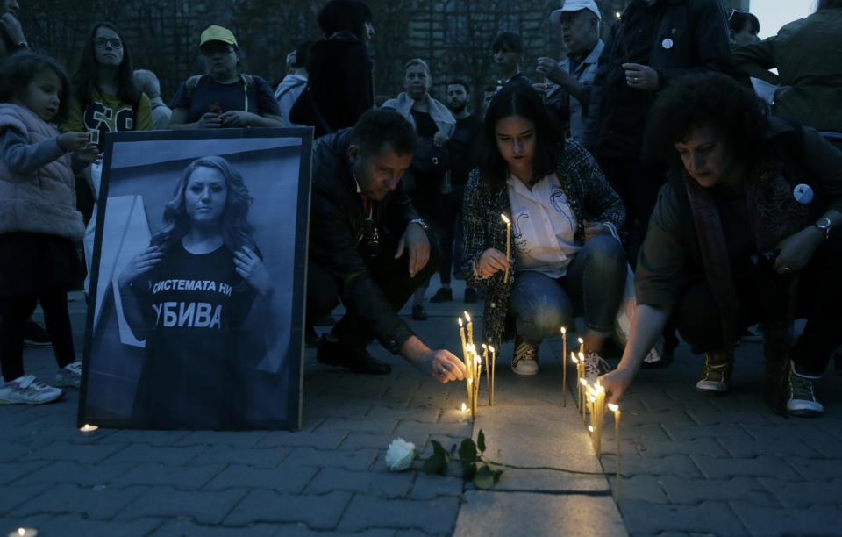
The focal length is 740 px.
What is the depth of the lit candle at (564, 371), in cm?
328.5
